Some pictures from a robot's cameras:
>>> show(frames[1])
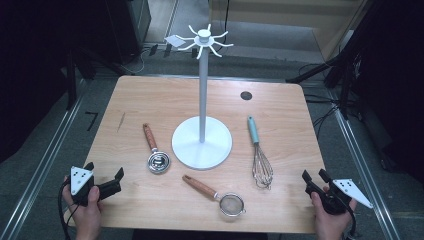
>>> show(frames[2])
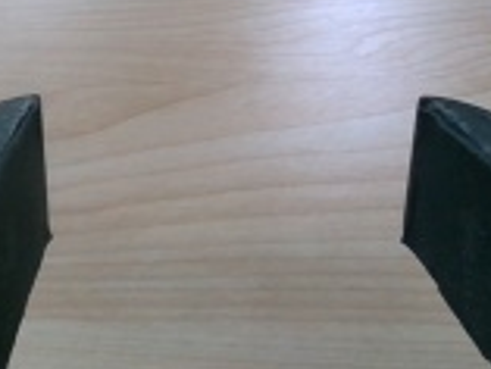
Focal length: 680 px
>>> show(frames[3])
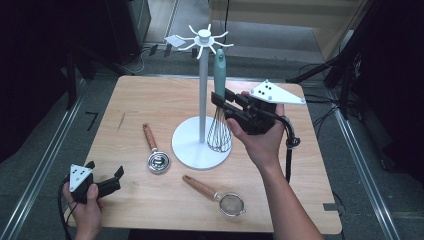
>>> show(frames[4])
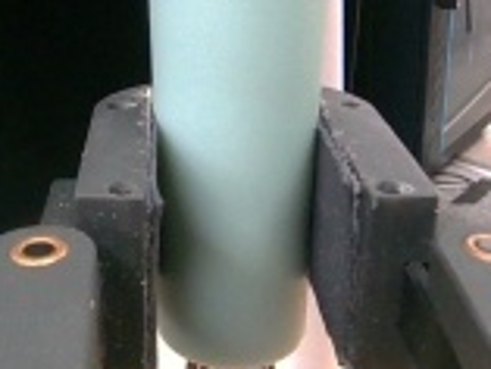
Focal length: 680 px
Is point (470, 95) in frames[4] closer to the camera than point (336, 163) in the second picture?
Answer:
no
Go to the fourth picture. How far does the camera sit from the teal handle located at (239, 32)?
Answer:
0.082 meters
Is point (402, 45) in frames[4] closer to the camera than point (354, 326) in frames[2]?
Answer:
no
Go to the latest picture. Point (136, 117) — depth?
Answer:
0.095 meters
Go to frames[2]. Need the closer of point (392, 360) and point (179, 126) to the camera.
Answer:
point (392, 360)
